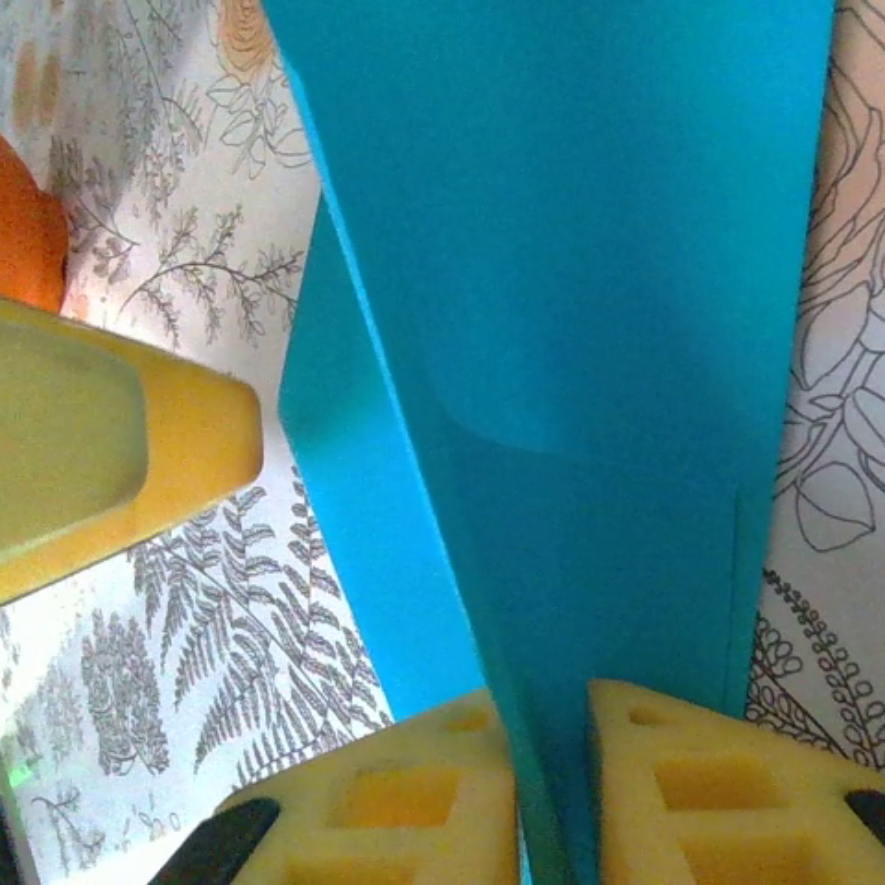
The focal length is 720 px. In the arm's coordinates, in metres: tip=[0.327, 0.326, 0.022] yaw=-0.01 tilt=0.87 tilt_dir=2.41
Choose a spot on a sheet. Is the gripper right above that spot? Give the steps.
Sheet: pixel (554, 784)
Spot straight below the gripper: (597, 702)
Offset right in the picture ≈ 0.008 m, after correcting for the viewing angle (in raw pixels, the point is left of the landing spot)
Offset up in the picture ≈ -0.004 m
Picture right, in the arm's axes = (cos(yaw), sin(yaw)) = (cos(-0.01), sin(-0.01)) = (1.000, -0.010)
Picture up, in the arm's axes = (-sin(yaw), cos(yaw)) = (0.010, 1.000)
Move = offset right × picture right + offset up × picture up = 0.008 × (1.000, -0.010) + (-0.004) × (0.010, 1.000) = (0.008, -0.004) m
New position = tip + move = (0.327, 0.326) + (0.008, -0.004) = (0.335, 0.322) m
Length of the move = √(0.008² + (-0.004)²) = 0.009 m
Lined up (within 0.02 m)? 0.009 < 0.02, so yes
